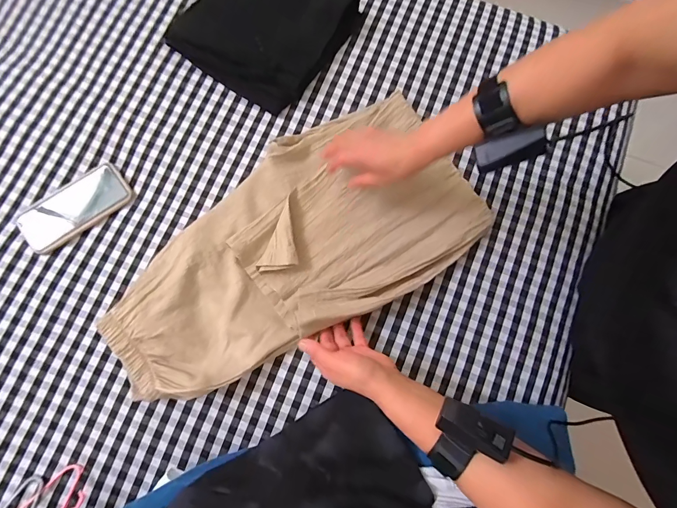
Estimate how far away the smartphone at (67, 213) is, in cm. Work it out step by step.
Edge pixels: (24, 238), (123, 176)
Actual size across the line of sight ≈ 18.8 cm
Apparent size = √((123 − 24)² + (238 − 176)²) = 117 px
Focal length ≈ 340 px
Depth = focal length × actual size ÷ apparent size = 340 × 18.8 ÷ 117 = 54.6 cm
